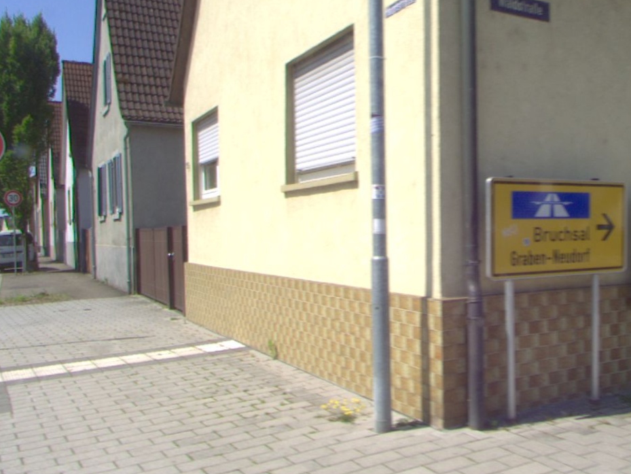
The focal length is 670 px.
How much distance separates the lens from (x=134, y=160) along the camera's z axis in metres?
17.4

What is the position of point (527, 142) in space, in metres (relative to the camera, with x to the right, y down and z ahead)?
(1.62, -0.70, 4.95)

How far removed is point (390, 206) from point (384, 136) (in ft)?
2.10

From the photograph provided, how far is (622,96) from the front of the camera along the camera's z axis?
534cm

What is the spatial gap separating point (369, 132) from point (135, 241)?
1263cm

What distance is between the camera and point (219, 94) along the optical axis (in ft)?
32.6

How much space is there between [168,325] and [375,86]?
756 cm

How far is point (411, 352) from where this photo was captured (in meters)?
5.00

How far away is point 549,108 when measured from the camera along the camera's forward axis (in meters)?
5.04

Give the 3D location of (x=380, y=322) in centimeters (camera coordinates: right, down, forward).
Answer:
(46, 58, 469)

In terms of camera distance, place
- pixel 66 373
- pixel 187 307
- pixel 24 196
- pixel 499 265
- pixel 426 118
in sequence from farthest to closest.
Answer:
pixel 24 196
pixel 187 307
pixel 66 373
pixel 426 118
pixel 499 265

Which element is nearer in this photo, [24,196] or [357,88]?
[357,88]

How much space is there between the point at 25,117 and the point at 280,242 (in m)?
23.7

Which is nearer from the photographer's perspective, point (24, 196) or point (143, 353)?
point (143, 353)

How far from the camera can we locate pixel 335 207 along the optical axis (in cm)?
634

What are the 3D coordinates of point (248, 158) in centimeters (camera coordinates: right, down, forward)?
(-81, -94, 870)

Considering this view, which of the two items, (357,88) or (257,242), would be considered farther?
(257,242)

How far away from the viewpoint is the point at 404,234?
5226mm

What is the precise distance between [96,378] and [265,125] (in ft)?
10.6

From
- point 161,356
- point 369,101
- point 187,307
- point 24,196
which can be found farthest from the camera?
point 24,196

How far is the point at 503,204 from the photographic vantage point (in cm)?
455

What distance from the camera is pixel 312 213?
22.6 feet

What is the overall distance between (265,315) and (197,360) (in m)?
0.89
